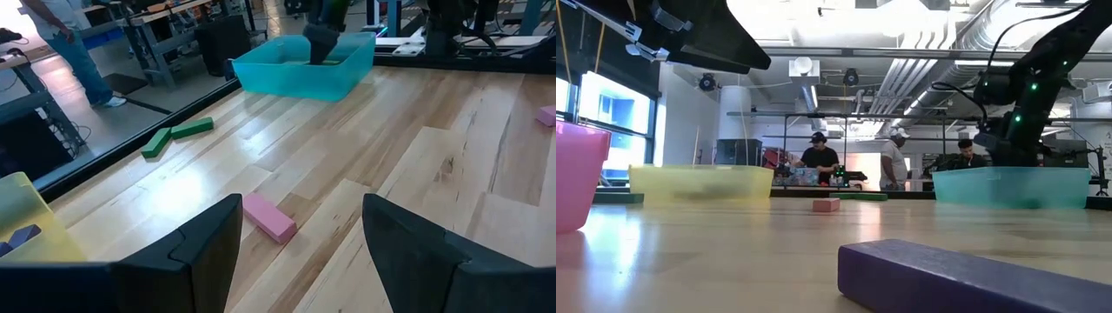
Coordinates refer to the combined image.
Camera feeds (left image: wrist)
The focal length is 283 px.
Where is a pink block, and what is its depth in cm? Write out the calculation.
Pixel: (270, 216)
Edges: (259, 227), (275, 207)
Size in pixels = √((275 − 259)² + (227 − 207)²) = 26 px
Physical size ≈ 2.7 cm
Depth = focal length × physical size / size in pixels = 283 × 2.7 / 26 = 29.4 cm
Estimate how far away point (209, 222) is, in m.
0.078
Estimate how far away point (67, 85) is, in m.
3.925
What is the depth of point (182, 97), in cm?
322.5
